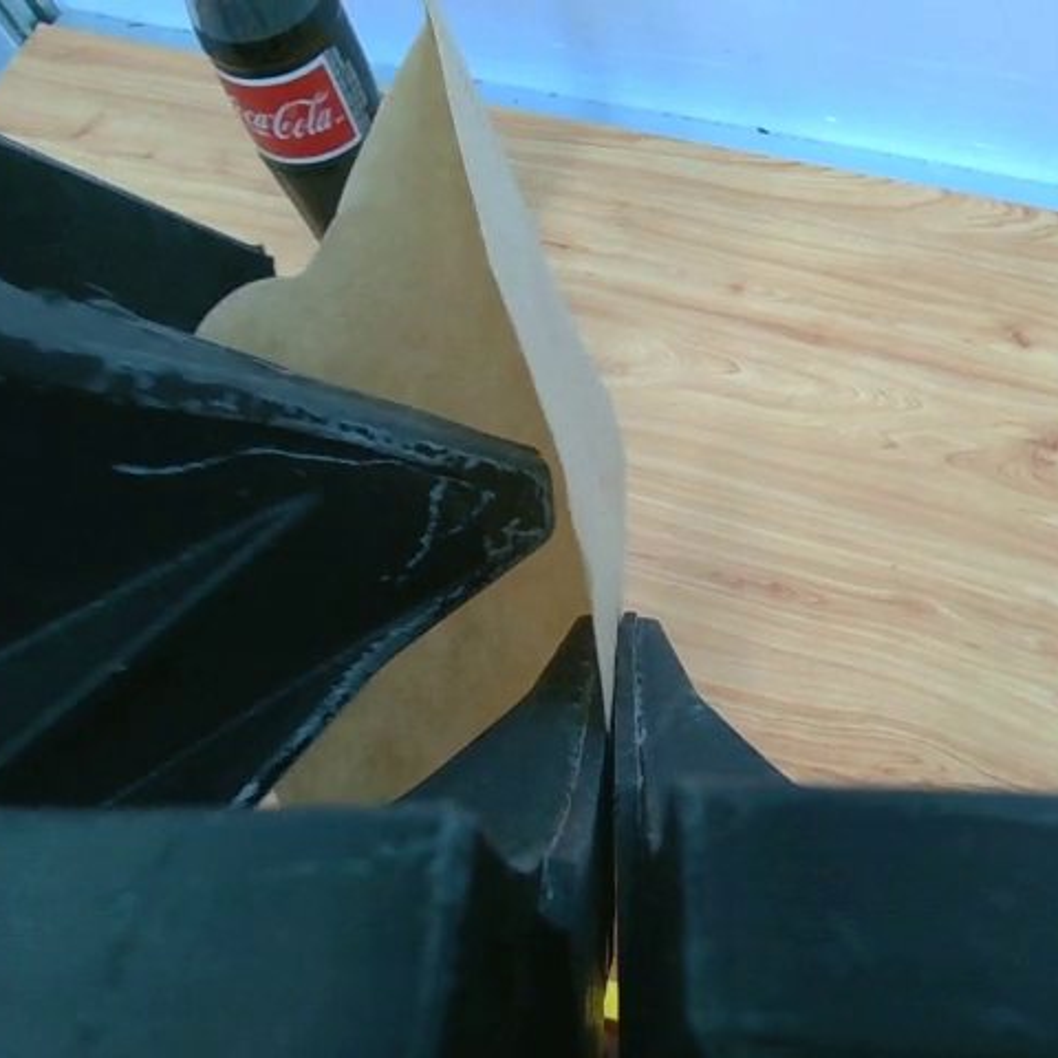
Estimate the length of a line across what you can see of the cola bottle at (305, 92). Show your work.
True size ≈ 5.8 cm
Endpoints: (245, 124), (364, 62)
Size in the image = √((364 - 245)² + (124 - 62)²) = 134 px
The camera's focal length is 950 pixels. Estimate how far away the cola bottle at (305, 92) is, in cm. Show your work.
Distance = focal length · true size / size in the image = 950 · 5.8 / 134 = 41.1 cm
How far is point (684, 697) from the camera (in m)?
0.105
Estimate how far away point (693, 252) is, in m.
0.534
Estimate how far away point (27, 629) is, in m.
0.076
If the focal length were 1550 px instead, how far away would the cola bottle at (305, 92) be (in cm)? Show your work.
Distance = focal length · true size / size in the image = 1550 · 5.8 / 134 = 67.1 cm
